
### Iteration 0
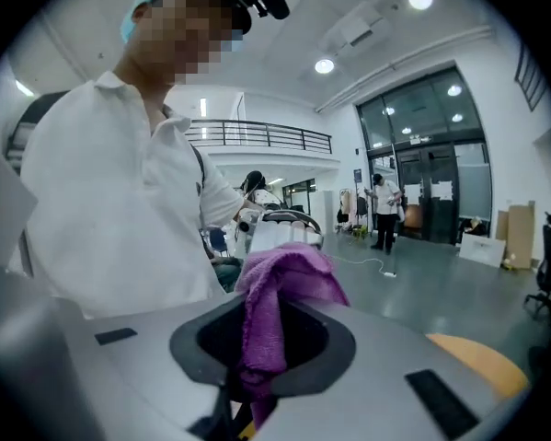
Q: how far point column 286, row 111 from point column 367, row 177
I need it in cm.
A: 374
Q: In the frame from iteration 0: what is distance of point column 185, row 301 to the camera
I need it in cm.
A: 23

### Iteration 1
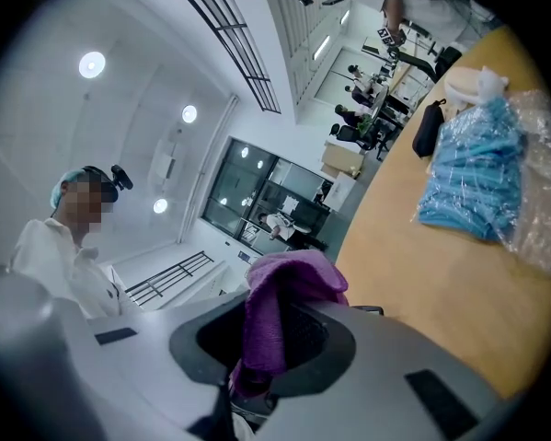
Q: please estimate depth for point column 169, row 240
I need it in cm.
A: 577
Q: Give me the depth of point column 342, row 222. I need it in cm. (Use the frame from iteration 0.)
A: 437
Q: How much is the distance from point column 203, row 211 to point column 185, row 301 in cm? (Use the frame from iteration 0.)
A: 32
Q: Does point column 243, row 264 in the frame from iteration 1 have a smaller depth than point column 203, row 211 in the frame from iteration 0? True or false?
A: false
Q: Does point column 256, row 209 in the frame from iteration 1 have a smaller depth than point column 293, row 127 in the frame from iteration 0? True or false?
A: false
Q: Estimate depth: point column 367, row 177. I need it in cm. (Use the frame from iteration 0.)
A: 432
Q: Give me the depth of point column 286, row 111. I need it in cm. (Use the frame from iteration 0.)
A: 441
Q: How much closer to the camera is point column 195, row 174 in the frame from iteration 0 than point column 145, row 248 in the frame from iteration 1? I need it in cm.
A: 401
